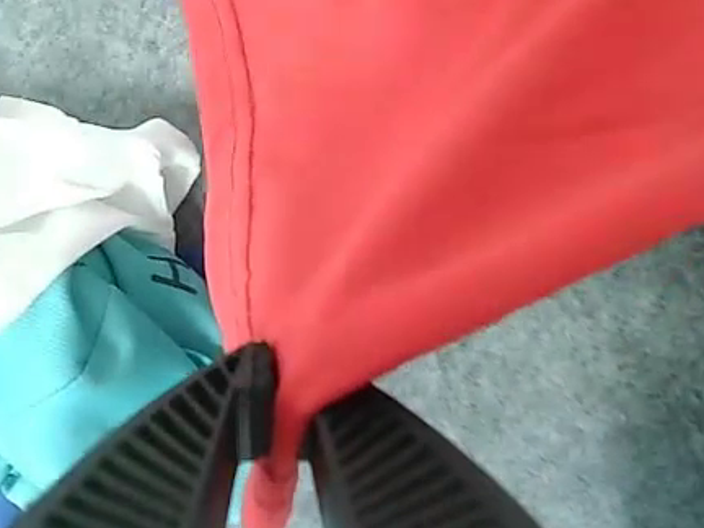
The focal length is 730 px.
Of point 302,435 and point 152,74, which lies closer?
point 302,435

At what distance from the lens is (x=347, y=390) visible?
124 millimetres

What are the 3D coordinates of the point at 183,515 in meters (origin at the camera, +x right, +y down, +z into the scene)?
(-0.021, 0.031, 0.091)

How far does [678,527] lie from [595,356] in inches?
2.25

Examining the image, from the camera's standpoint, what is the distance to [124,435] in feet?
0.34

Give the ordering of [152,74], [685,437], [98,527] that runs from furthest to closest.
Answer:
[152,74]
[685,437]
[98,527]

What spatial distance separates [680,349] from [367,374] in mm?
148

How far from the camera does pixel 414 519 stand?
0.09 meters

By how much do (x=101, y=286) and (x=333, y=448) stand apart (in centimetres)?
13.8

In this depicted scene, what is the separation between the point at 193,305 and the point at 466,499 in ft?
0.58

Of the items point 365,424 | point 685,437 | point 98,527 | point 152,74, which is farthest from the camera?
point 152,74

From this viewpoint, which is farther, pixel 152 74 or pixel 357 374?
pixel 152 74

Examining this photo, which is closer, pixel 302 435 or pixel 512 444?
pixel 302 435

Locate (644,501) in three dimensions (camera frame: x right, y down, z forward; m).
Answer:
(0.092, 0.075, 0.241)

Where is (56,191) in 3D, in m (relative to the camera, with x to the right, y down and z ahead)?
(-0.094, -0.023, 0.228)

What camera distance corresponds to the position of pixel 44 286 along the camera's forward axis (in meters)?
0.20

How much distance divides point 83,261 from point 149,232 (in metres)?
0.04

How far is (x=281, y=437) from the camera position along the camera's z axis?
0.411 ft

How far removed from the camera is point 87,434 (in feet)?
0.70

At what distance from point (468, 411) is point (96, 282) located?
0.13 metres

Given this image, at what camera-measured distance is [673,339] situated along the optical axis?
23.7cm

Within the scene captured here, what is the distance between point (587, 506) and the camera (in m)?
0.25

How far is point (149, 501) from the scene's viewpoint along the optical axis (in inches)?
3.63
